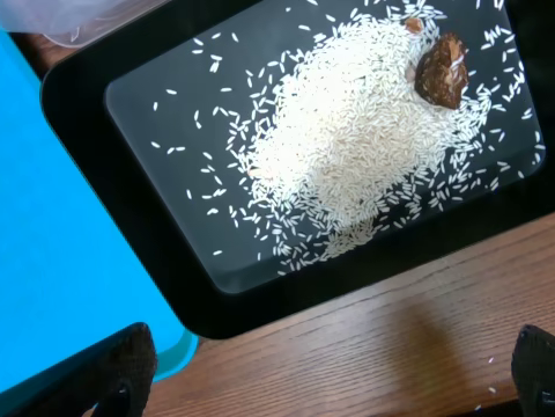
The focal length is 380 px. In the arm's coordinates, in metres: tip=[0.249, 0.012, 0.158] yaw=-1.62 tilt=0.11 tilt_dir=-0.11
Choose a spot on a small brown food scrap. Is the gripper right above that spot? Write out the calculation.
Small brown food scrap: pixel (442, 74)
Spot straight below the gripper: (332, 182)
Offset right in the image ≈ 0.060 m
Offset up in the image ≈ 0.067 m
Image right, in the arm's axes = (cos(yaw), sin(yaw)) = (cos(-1.62), sin(-1.62)) = (-0.049, -0.999)
Image up, in the arm's axes = (-sin(yaw), cos(yaw)) = (0.999, -0.049)
Move = offset right · image right + offset up · image up = 0.060 · (-0.049, -0.999) + 0.067 · (0.999, -0.049) = (0.064, -0.063) m
New position = tip + move = (0.249, 0.012) + (0.064, -0.063) = (0.313, -0.051) m
Distance to move = √(0.064² + (-0.063)²) = 0.090 m
Lined up (within 0.02 m)? 0.090 ≥ 0.02, so no
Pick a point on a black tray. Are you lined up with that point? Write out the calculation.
Black tray: pixel (221, 307)
Spot straight below the gripper: (332, 182)
Offset right in the image ≈ -0.080 m
Offset up in the image ≈ -0.091 m
Image right, in the arm's axes = (cos(yaw), sin(yaw)) = (cos(-1.62), sin(-1.62)) = (-0.049, -0.999)
Image up, in the arm's axes = (-sin(yaw), cos(yaw)) = (0.999, -0.049)
Move = offset right · image right + offset up · image up = -0.080 · (-0.049, -0.999) + (-0.091) · (0.999, -0.049) = (-0.087, 0.084) m
New position = tip + move = (0.249, 0.012) + (-0.087, 0.084) = (0.162, 0.096) m
Distance to move = √((-0.087)² + 0.084²) = 0.121 m
Lined up (within 0.02 m)? 0.121 ≥ 0.02, so no
